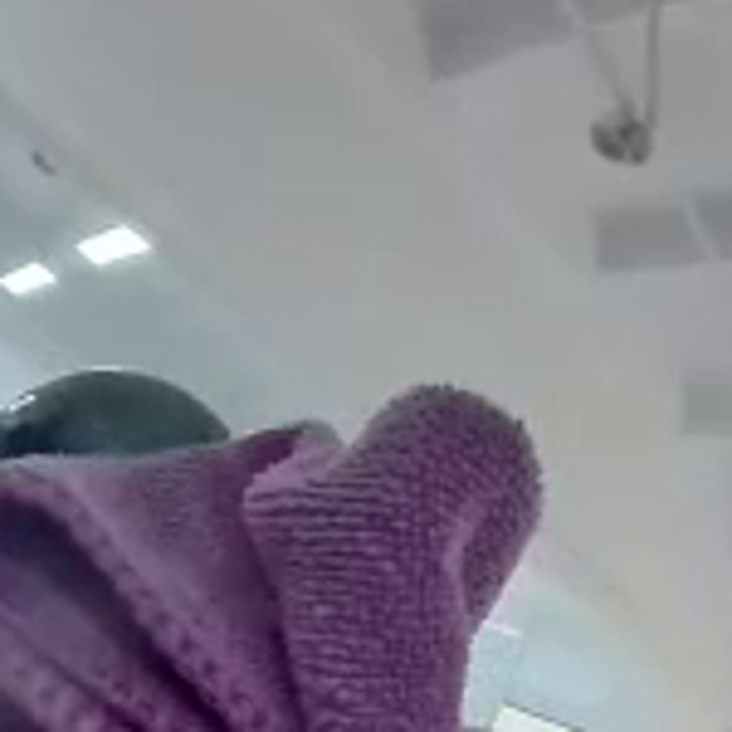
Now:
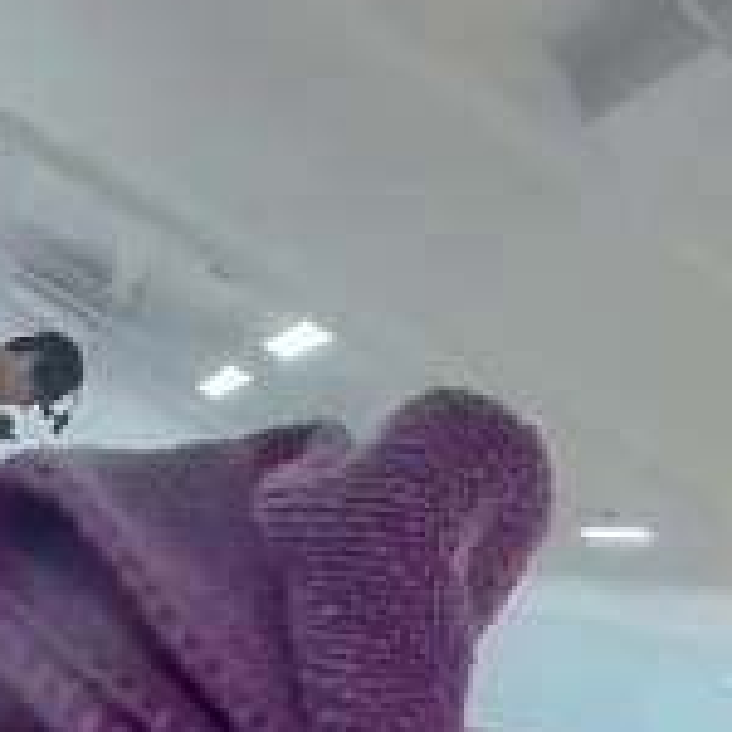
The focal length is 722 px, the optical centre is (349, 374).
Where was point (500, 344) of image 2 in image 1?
[316, 279]
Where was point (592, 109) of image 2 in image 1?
[442, 69]
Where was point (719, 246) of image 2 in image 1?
[537, 221]
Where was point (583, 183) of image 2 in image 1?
[421, 137]
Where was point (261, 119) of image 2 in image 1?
[114, 14]
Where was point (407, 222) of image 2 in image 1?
[244, 144]
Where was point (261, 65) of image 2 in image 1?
out of view
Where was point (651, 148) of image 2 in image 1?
[492, 117]
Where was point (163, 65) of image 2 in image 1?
out of view
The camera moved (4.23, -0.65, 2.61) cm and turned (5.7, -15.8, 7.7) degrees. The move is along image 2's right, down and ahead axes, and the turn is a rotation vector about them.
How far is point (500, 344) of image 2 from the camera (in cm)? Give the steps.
Match in image 1: (316, 279)
Lens distortion: small
Without the rotation = (316, 279) rotated by (-5.7, 15.8, -7.7) degrees = (509, 342)
Parallax in x = 509 - 500 = 9 px, too small to triangulate
Depth ≈ 325.1 cm
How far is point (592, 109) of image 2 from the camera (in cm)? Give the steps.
Match in image 1: (442, 69)
Lens distortion: too large to triangulate
Depth ≈ 320.1 cm
